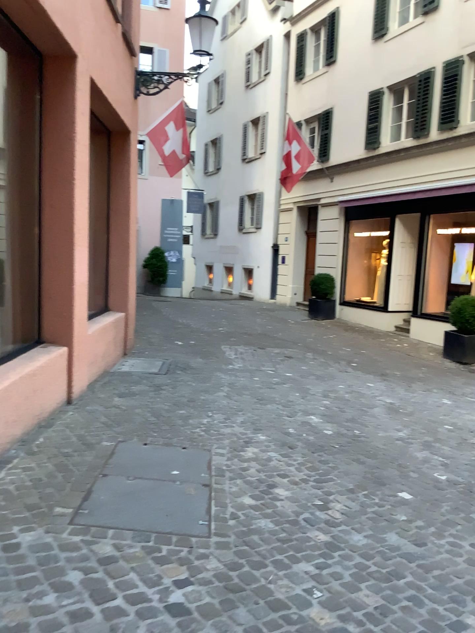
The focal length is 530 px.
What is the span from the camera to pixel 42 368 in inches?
165

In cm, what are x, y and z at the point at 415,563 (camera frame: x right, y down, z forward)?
(91, 129, 267)

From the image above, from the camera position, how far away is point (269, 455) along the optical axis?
405 cm

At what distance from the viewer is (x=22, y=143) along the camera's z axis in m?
4.66

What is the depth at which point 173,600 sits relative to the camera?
212 cm

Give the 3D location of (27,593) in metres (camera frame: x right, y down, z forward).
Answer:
(-0.81, 1.10, 2.04)

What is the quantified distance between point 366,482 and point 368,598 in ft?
4.70

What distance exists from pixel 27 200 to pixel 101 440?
2.31 meters

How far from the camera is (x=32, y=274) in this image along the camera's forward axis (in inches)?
191

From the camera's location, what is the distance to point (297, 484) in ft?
11.6

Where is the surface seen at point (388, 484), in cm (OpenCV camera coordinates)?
(107, 123, 370)

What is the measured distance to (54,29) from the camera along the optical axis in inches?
162

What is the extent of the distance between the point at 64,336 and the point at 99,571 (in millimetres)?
2873

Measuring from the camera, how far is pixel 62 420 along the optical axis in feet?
14.1

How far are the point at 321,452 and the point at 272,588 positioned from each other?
2007 mm

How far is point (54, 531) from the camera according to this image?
2.53 m

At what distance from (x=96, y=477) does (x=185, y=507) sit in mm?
636
